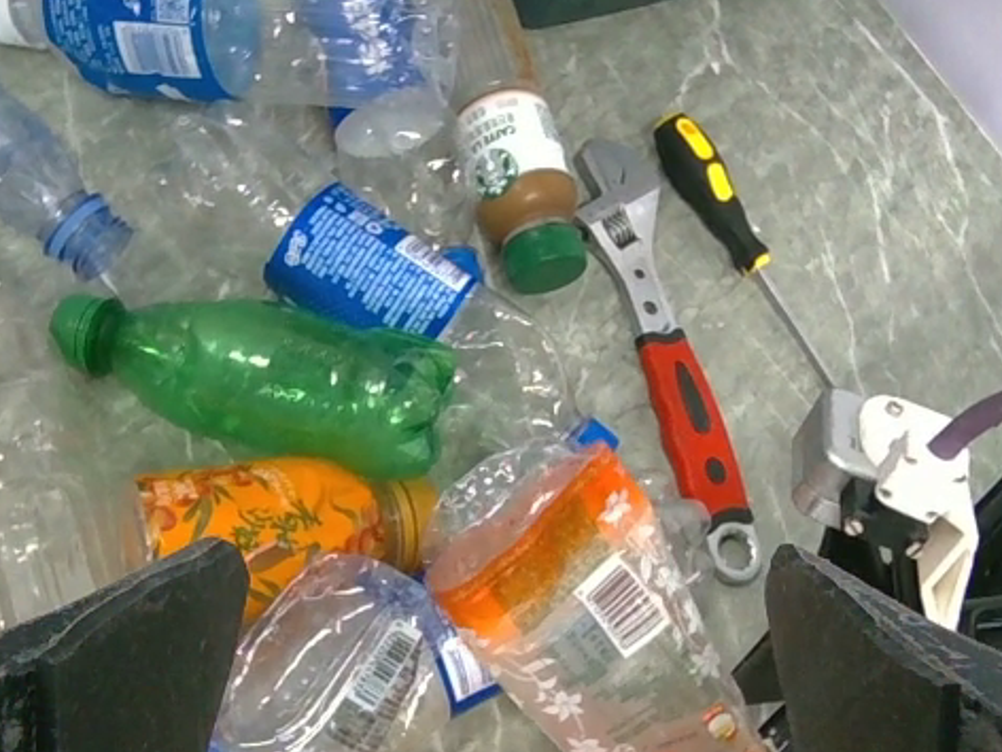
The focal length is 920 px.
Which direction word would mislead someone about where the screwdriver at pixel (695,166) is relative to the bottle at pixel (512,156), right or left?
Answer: left
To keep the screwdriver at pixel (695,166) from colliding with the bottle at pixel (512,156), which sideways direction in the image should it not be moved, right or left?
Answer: left
